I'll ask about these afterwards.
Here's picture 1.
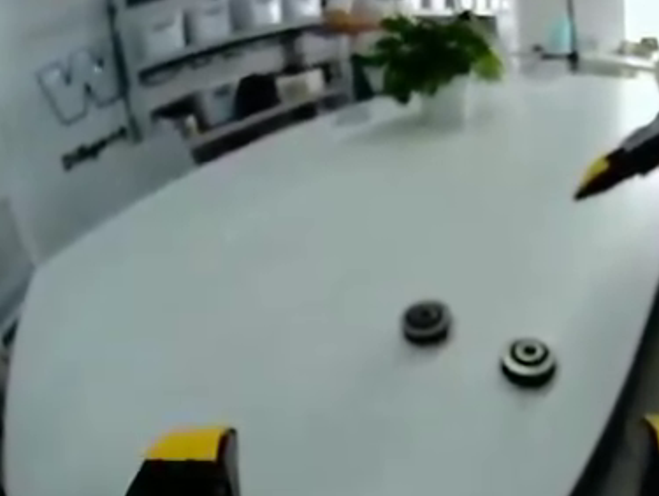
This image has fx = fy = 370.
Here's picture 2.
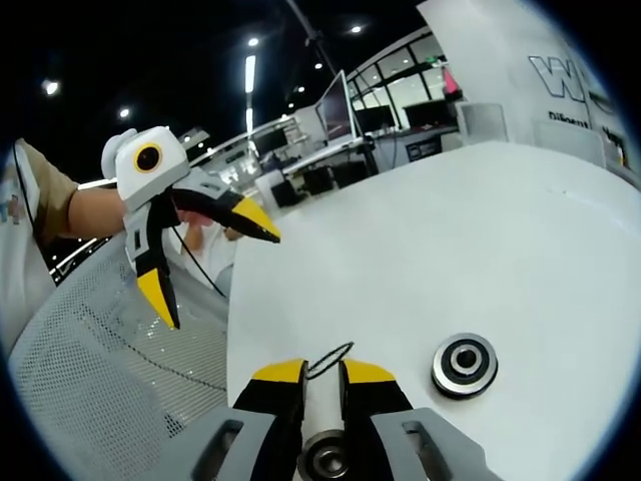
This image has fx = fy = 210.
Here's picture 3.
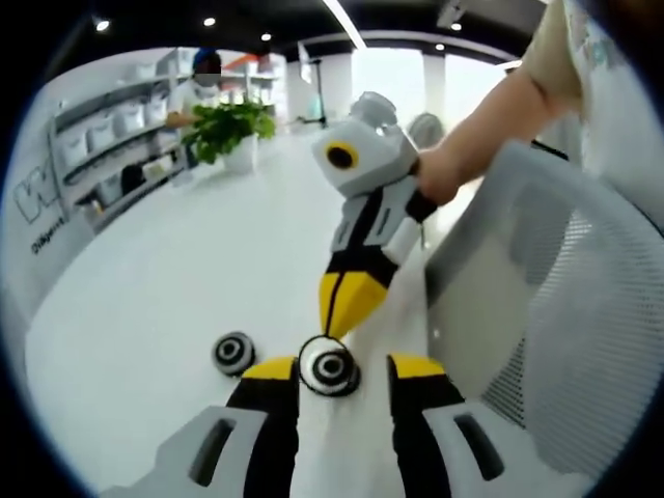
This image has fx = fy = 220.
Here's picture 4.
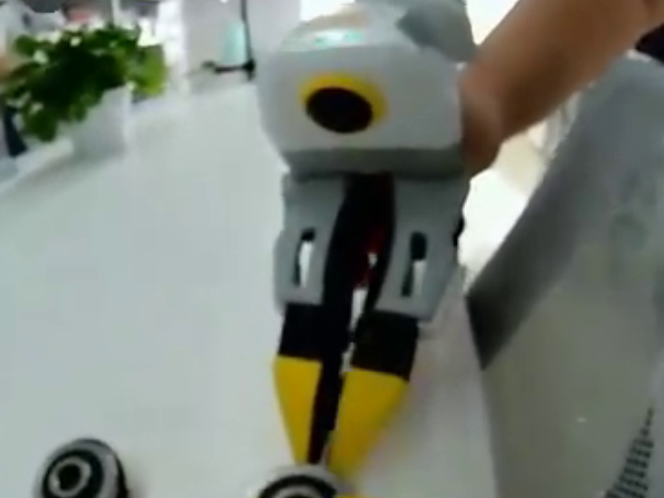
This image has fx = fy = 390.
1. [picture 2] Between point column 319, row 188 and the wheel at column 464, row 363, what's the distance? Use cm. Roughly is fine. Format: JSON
{"answer_cm": 304}
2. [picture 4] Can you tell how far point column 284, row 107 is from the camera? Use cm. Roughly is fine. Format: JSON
{"answer_cm": 12}
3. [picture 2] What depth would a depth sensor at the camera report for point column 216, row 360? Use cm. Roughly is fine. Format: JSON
{"answer_cm": 24}
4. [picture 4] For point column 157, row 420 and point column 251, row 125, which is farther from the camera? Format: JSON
{"answer": "point column 251, row 125"}
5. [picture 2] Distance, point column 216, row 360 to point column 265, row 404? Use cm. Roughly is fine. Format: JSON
{"answer_cm": 23}
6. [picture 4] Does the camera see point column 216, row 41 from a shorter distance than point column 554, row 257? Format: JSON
{"answer": false}
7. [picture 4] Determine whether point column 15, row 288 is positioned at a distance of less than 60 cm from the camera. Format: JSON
{"answer": true}
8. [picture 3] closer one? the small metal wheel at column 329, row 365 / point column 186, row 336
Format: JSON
{"answer": "small metal wheel at column 329, row 365"}
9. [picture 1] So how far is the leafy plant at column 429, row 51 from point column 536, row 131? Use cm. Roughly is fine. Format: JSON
{"answer_cm": 32}
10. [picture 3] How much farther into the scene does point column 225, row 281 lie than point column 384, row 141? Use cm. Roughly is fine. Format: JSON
{"answer_cm": 13}
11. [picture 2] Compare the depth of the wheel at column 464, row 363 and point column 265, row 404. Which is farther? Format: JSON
{"answer": "wheel at column 464, row 363"}
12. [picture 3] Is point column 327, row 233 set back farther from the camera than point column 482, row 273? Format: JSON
{"answer": true}
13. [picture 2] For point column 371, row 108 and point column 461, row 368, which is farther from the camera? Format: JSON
{"answer": "point column 371, row 108"}
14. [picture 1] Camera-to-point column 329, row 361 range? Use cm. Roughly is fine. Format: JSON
{"answer_cm": 32}
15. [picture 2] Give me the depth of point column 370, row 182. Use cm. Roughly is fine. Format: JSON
{"answer_cm": 52}
